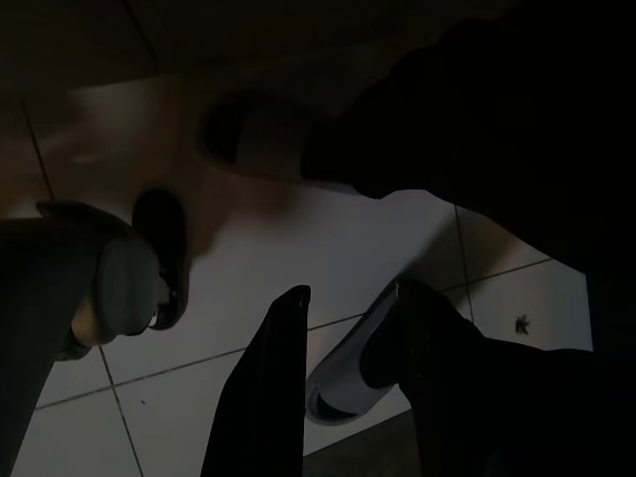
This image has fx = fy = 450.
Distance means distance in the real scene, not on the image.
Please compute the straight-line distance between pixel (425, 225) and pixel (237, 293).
Approx. 29.0 centimetres
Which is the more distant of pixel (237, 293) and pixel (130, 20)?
Pixel (237, 293)
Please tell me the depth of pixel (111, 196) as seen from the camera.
Approx. 56.2 centimetres
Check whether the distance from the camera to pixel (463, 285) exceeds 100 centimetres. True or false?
False
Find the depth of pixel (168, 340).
Approx. 60.8 centimetres
